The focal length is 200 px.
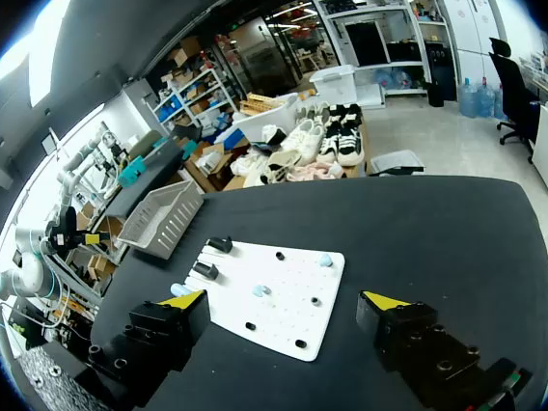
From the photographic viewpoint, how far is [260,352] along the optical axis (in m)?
0.225

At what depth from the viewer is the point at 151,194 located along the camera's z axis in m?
0.719

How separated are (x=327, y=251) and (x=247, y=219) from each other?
20.4cm

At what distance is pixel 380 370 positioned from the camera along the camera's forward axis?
0.147 m

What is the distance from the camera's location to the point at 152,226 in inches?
27.01

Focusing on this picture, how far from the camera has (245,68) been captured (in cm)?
311.4

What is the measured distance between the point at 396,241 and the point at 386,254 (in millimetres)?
25

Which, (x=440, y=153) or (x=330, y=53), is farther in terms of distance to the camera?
(x=330, y=53)

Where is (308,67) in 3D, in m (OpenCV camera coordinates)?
(0.867, -3.788, 4.552)

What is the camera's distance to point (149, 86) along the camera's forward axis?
3863 millimetres

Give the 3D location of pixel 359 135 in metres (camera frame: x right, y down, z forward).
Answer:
(0.382, -0.324, 0.829)

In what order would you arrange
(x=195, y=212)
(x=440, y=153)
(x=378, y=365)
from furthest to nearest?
1. (x=440, y=153)
2. (x=195, y=212)
3. (x=378, y=365)

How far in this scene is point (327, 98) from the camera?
1.227m

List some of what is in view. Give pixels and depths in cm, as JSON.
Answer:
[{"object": "case", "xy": [178, 288], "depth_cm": 30.0}, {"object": "board", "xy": [289, 315], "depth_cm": 24.4}]

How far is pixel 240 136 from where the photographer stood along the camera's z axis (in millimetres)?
2284

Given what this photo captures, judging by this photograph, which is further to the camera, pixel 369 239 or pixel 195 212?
pixel 195 212

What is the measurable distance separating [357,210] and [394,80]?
9.548 feet

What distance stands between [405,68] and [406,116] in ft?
2.783
